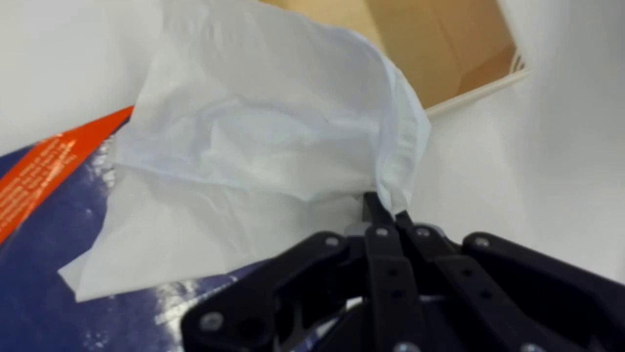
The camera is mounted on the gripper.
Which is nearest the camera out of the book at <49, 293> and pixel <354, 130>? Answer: pixel <354, 130>
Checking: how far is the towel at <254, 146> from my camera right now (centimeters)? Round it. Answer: approximately 17 centimeters
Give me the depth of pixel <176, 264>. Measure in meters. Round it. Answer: approximately 0.19 meters
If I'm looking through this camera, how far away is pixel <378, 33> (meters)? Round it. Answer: approximately 0.25 meters
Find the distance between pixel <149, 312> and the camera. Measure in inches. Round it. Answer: approximately 7 inches
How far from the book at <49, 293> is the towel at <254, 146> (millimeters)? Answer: approximately 132 millimeters
